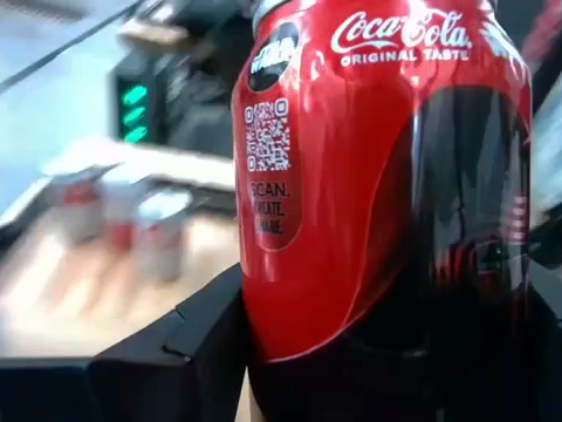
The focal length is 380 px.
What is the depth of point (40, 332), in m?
0.45
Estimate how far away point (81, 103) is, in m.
2.55
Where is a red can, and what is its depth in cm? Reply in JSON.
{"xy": [381, 103], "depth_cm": 6.6}
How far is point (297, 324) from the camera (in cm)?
7.4
